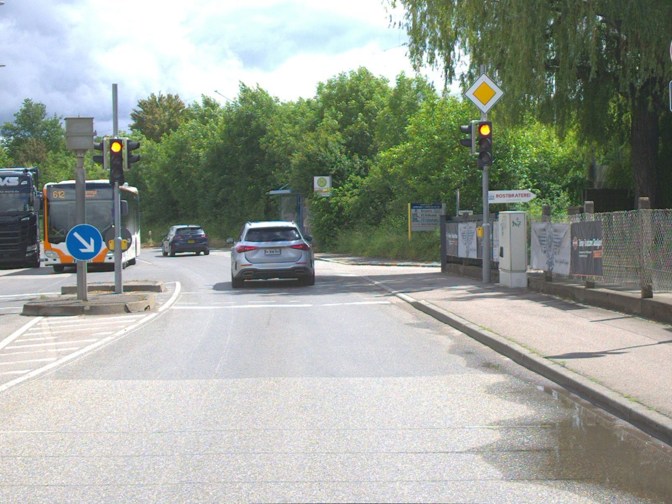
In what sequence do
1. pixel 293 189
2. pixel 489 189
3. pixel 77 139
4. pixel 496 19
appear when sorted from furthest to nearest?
1. pixel 293 189
2. pixel 489 189
3. pixel 496 19
4. pixel 77 139

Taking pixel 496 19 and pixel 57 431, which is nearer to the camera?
pixel 57 431

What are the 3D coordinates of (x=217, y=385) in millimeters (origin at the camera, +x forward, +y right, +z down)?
(13132, -1076, 1205)

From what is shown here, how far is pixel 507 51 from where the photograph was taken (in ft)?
105

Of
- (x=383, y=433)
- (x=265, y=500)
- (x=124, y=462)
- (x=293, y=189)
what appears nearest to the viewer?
(x=265, y=500)

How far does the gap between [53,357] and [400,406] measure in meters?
5.67

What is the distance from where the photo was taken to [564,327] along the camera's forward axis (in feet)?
57.3

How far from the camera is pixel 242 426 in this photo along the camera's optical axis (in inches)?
415

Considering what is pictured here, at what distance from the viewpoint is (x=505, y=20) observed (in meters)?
35.6

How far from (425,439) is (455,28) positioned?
83.8 feet

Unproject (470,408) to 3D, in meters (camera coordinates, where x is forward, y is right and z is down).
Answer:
(11.59, 1.08, 1.25)

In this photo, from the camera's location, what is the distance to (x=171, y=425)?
1058cm

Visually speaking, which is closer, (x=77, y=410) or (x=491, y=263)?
(x=77, y=410)

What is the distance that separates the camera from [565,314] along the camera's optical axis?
19710 millimetres

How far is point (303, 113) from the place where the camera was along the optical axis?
249ft

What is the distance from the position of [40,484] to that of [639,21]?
84.4 feet

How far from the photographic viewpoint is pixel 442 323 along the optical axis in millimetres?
20383

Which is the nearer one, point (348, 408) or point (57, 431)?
point (57, 431)

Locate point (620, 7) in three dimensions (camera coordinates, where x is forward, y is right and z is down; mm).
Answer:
(31984, 6350, -5417)

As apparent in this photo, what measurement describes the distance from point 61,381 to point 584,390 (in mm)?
4882

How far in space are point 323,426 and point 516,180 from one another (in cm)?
4598

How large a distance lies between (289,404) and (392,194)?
170ft

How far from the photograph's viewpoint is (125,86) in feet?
95.9
